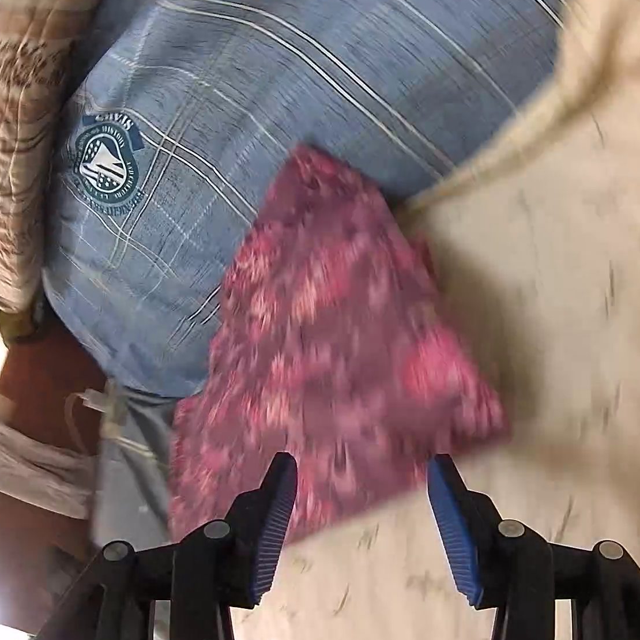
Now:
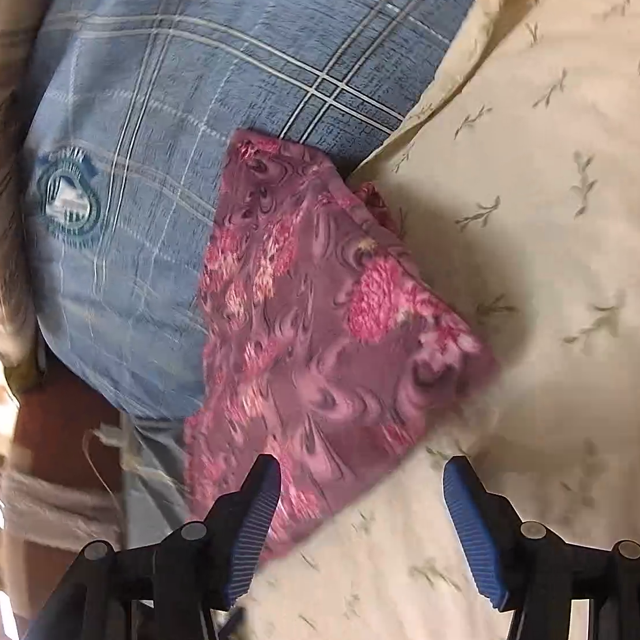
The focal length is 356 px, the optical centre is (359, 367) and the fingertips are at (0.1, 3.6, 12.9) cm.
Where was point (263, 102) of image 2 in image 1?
[328, 122]
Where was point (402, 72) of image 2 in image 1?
[467, 126]
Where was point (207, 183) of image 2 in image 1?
[254, 185]
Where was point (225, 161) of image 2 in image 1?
[279, 169]
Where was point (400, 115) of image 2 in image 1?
[454, 164]
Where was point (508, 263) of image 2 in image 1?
[532, 343]
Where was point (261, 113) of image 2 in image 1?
[325, 133]
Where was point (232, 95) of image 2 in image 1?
[300, 106]
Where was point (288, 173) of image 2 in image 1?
[338, 197]
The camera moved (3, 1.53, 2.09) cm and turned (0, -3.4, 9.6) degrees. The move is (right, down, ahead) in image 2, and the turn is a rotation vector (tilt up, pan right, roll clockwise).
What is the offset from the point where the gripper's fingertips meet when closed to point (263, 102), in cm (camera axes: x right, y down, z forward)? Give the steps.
Match in image 1: (328, 122)
Lens distortion: too large to triangulate
Depth by eye ~ 19.0 cm
Right of the camera ~ -6.7 cm
Down from the camera ~ -18.5 cm
Offset = (right, down, depth) - fingertips = (-6.7, -18.5, 19.0) - (0.1, 3.6, 12.9) = (-6.8, -22.1, 6.1) cm
Between the fingers? no
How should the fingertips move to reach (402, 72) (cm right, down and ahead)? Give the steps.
Match in image 1: (467, 126)
Lens distortion: too large to triangulate
Depth by eye ~ 16.3 cm
Right of the camera ~ 2.7 cm
Down from the camera ~ -18.4 cm
Offset = (right, down, depth) - fingertips = (2.7, -18.4, 16.3) - (0.1, 3.6, 12.9) = (2.6, -22.0, 3.4) cm
Between the fingers? no
